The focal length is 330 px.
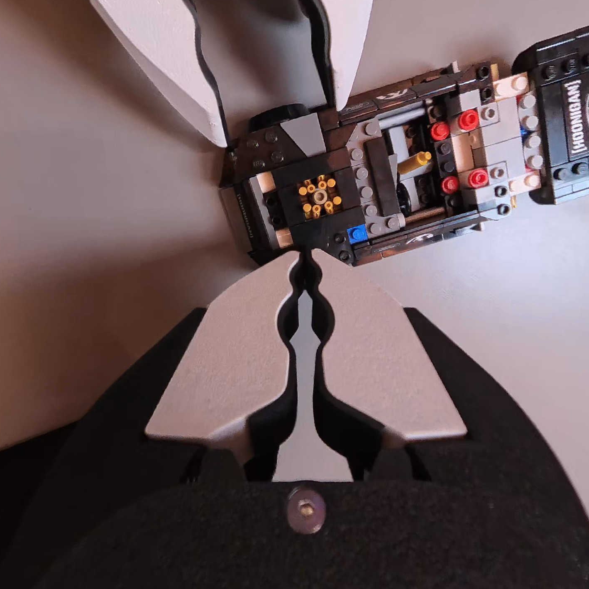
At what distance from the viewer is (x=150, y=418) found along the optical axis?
0.069 metres

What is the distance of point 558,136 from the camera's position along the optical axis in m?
0.132

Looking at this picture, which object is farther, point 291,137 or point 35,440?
point 35,440

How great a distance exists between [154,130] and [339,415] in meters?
0.151

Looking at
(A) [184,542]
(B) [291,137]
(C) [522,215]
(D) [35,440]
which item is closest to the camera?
(A) [184,542]

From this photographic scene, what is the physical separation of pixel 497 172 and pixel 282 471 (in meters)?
0.194

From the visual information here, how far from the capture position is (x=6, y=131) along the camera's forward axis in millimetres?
153

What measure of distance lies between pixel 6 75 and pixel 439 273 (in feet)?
0.731

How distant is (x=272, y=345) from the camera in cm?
8.5

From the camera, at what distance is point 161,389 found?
75 mm

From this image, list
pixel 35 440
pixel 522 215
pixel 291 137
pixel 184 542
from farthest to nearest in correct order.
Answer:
pixel 35 440, pixel 522 215, pixel 291 137, pixel 184 542

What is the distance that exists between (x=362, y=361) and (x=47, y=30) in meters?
0.189

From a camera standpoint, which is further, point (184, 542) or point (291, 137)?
point (291, 137)

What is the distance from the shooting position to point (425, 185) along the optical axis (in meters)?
0.156

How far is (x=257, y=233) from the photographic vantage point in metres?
0.152

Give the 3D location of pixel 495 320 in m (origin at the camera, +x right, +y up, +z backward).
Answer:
(0.112, -0.014, -0.182)

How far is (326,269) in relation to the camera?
4.46 inches

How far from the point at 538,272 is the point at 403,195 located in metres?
0.091

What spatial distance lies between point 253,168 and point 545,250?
158 mm

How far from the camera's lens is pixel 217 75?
0.486 ft

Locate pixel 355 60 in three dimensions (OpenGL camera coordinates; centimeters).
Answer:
(2.2, 8.4, -11.4)

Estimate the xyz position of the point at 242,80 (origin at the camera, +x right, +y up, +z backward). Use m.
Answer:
(-0.023, 0.098, -0.149)

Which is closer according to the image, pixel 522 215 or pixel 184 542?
pixel 184 542
